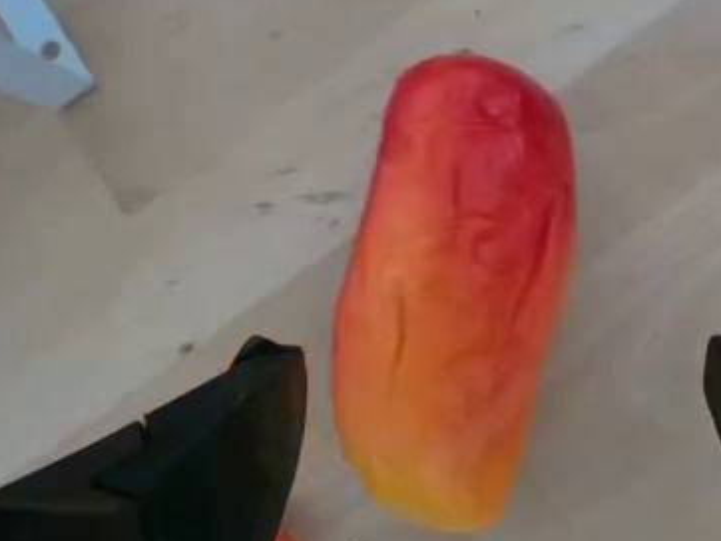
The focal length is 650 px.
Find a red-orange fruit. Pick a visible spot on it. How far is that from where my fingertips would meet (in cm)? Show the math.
Where the fingertips would meet: pixel (505, 359), depth ≈ 11.0 cm
Red-orange fruit: pixel (455, 287), depth ≈ 14.3 cm
Forward = object depth - fingertip depth = 14.3 - 11.0 = 3.3 cm
Right of the fingertips ≈ -0.8 cm
Down from the fingertips ≈ -1.0 cm
Total distance = sqrt(forward^2 + right^2 + down^2) = sqrt(3.3^2 + (-0.8)^2 + (-1.0)^2) = 3.5 cm
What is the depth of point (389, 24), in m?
0.202
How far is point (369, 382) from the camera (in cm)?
14.6
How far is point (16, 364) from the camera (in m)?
0.203
